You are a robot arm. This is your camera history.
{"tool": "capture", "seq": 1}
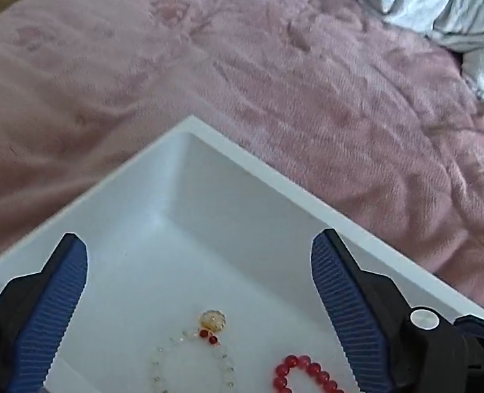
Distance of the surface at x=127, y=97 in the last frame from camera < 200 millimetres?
no
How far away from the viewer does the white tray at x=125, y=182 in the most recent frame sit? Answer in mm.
It's 236 millimetres away.
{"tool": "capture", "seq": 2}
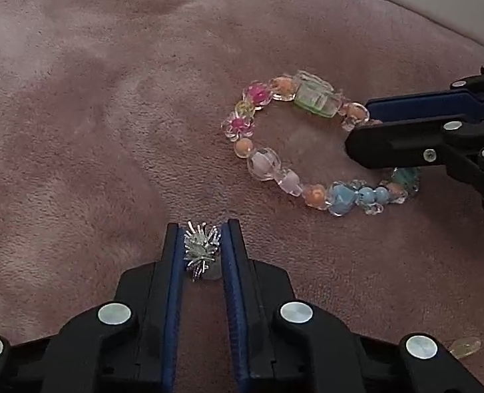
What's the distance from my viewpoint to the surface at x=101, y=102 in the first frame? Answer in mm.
I'd say 370 millimetres.
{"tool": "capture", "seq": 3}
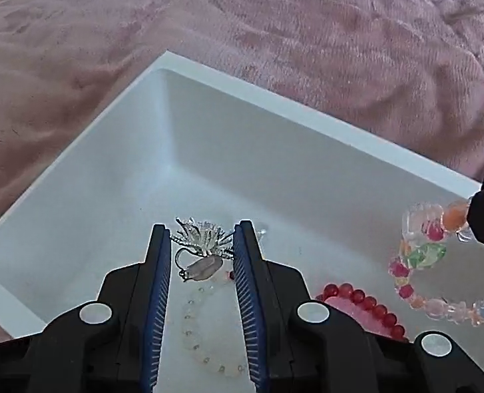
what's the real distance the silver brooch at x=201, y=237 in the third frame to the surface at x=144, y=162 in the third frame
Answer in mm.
I'd say 169 millimetres.
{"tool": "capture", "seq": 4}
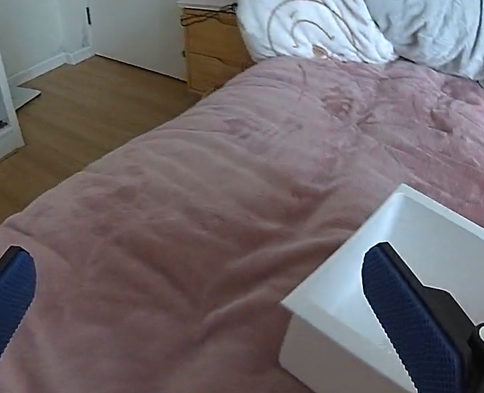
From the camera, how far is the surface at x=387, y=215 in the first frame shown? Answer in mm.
Its depth is about 404 millimetres.
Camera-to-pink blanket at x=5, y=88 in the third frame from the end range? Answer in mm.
It's 143 millimetres away.
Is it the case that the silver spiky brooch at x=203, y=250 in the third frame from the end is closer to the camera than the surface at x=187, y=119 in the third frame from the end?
yes
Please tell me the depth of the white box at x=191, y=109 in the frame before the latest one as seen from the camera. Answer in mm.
The depth is 256 millimetres.
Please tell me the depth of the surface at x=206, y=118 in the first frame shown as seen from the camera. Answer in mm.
About 408 millimetres from the camera.
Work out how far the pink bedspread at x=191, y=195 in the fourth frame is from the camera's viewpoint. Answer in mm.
It's roughly 431 millimetres from the lens.
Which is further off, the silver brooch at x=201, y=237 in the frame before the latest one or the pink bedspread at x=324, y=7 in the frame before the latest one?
It would be the pink bedspread.
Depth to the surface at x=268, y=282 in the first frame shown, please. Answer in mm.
307 millimetres or so.
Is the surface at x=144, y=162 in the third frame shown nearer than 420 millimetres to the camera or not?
yes
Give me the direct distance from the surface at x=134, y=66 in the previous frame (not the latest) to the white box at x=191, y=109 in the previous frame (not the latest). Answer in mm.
Straight line: 138 millimetres.
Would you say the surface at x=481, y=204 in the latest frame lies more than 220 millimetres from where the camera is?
yes
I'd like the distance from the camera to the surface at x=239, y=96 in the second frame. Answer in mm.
160 millimetres, roughly.
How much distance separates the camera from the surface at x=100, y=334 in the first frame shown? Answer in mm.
Roughly 257 millimetres.
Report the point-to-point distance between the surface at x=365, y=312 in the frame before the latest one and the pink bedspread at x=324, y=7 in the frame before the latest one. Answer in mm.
approx 333 millimetres
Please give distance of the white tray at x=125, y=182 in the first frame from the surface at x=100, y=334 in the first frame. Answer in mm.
I get 110 millimetres.
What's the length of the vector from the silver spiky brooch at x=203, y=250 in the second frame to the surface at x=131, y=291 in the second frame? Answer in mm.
Looks like 35 millimetres.
